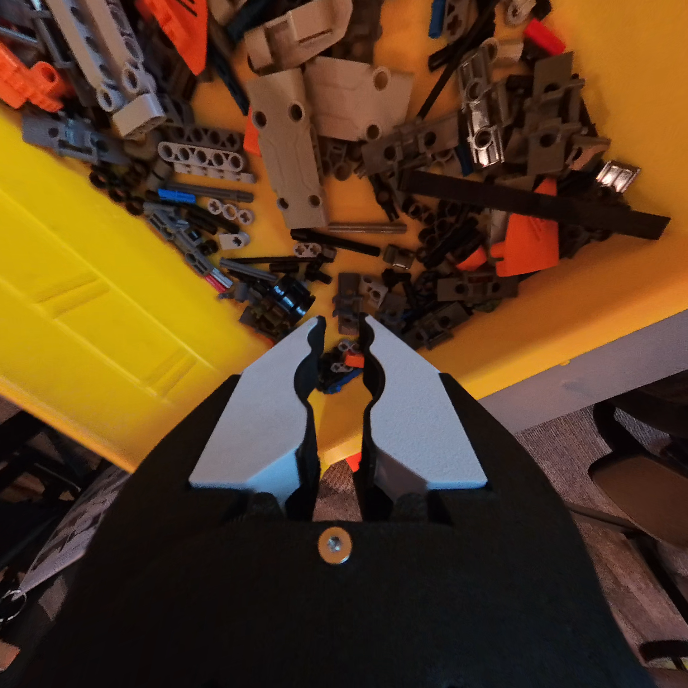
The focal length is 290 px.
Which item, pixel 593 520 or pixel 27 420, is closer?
pixel 27 420

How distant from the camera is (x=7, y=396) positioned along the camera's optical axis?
0.091 metres

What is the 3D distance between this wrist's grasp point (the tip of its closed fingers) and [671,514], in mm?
520

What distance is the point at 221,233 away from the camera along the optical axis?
0.151m

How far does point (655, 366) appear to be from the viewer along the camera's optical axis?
171 mm

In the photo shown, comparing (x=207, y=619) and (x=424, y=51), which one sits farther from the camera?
(x=424, y=51)

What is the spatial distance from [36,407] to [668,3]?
0.211m

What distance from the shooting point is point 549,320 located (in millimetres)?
122

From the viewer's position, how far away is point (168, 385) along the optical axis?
4.95 inches

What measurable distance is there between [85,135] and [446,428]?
0.618ft

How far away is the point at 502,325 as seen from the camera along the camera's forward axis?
0.138 metres

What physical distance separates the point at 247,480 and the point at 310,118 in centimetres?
12.9

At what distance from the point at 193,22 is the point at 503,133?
123 mm

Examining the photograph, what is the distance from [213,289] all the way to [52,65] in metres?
0.106

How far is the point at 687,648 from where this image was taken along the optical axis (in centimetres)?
177.2

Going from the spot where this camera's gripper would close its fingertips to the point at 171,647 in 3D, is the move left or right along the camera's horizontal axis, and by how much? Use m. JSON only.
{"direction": "left", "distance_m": 0.023}

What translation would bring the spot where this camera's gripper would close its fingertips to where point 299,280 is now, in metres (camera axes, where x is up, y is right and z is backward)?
(0.022, -0.025, -0.012)

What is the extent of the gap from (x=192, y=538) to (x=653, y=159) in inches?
6.90

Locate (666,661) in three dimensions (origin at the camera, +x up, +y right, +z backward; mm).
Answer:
(-2043, 2075, -1858)

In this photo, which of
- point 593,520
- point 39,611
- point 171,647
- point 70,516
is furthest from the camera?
point 593,520

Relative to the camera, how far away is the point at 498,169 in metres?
0.125

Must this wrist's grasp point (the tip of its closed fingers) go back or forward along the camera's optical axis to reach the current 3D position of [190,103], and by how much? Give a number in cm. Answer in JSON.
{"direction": "back", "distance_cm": 2.5}

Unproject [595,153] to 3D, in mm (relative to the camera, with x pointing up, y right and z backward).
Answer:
(75, 99, -114)

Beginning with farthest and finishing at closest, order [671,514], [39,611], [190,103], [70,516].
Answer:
1. [39,611]
2. [70,516]
3. [671,514]
4. [190,103]

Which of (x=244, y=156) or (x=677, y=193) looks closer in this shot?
(x=677, y=193)

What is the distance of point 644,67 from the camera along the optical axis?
87mm

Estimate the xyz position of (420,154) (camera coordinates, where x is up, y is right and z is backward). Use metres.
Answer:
(0.079, 0.032, -0.119)
